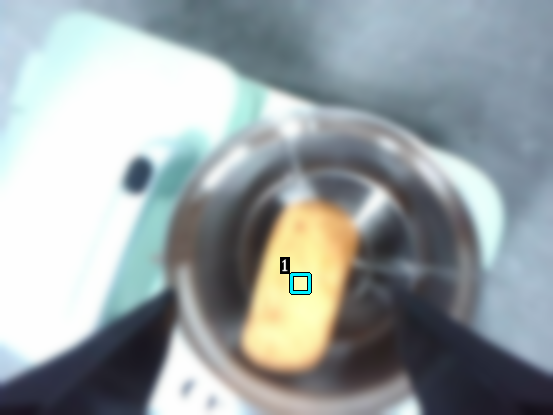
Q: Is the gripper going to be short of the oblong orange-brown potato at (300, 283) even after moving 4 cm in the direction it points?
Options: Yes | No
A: Yes
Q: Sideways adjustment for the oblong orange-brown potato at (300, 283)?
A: 0.7 cm right
